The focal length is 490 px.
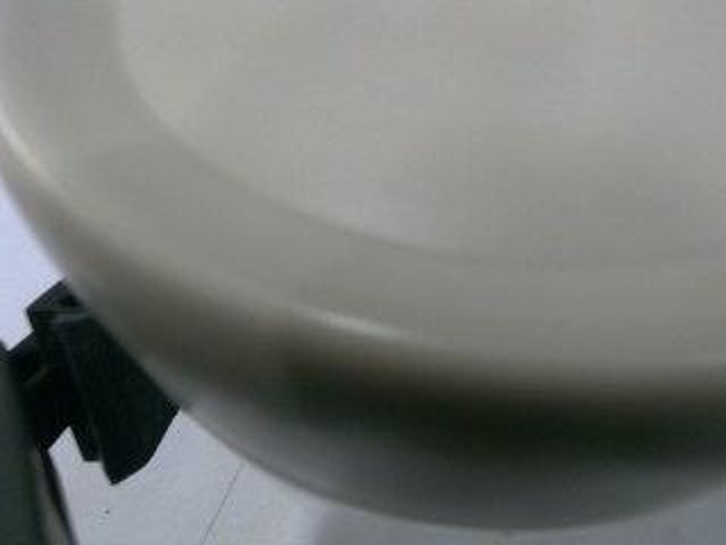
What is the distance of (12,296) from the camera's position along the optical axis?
8.27 inches

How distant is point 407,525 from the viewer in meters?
0.157

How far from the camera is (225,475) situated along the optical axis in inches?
6.66

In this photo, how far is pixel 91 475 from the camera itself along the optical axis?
0.173 meters

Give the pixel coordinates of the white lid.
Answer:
(473, 262)

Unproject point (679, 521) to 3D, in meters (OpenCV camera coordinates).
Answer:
(0.104, 0.082, 0.152)

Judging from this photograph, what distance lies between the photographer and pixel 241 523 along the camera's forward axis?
16.1 cm

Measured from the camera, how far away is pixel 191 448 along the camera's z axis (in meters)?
0.174

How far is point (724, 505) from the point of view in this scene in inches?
6.05

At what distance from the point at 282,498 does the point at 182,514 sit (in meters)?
0.032

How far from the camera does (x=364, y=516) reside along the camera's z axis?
0.525ft

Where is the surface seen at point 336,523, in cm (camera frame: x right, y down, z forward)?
(-0.8, 8.1, 15.9)
